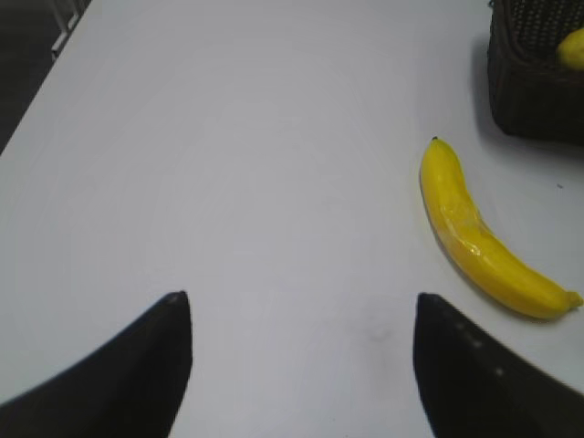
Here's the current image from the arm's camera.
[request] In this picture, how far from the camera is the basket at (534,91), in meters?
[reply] Roughly 0.413 m from the viewpoint.
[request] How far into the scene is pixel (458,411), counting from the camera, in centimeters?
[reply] It's 9.2 cm away.
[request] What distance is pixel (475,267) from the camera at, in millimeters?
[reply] Maybe 363 mm.
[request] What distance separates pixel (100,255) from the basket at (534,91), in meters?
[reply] They're about 0.417 m apart.
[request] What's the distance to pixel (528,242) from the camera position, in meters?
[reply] 0.411 m from the camera.
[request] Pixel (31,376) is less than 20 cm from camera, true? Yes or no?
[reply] No
